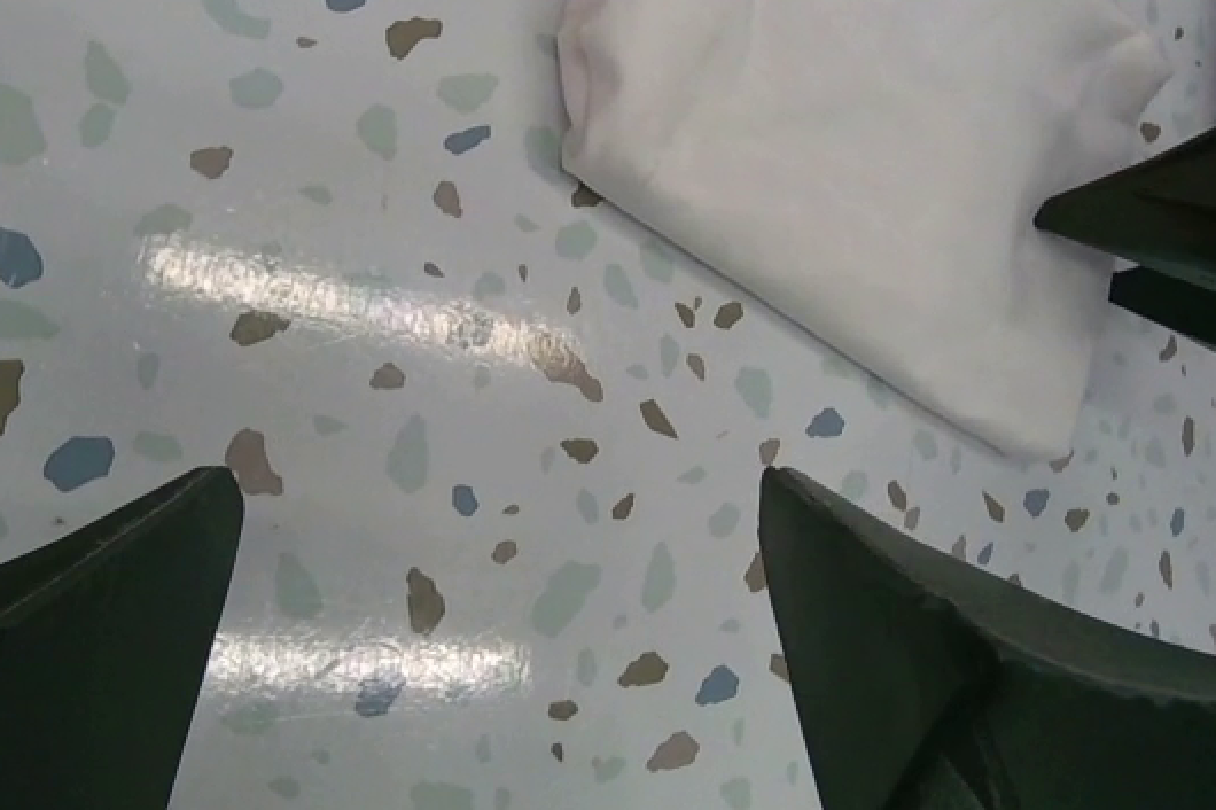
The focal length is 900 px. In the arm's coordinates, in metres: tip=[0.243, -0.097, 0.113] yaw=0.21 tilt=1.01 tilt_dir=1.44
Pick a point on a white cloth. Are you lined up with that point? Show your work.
White cloth: at (838, 63)
Where the gripper would land if it went straight down: (324, 457)
Error right in the picture ≈ 0.168 m
Error up in the picture ≈ 0.133 m
Picture right, in the arm's axes = (cos(yaw), sin(yaw)) = (cos(0.21), sin(0.21)) = (0.978, 0.208)
Picture up, in the arm's axes = (-sin(yaw), cos(yaw)) = (-0.208, 0.978)
Move = error right × picture right + error up × picture up = 0.168 × (0.978, 0.208) + 0.133 × (-0.208, 0.978) = (0.137, 0.165) m
Goal = tip + move = (0.243, -0.097) + (0.137, 0.165) = (0.380, 0.068) m
Distance to move = √(0.137² + 0.165²) = 0.214 m
Lined up (within 0.02 m)? 0.214 ≥ 0.02, so no
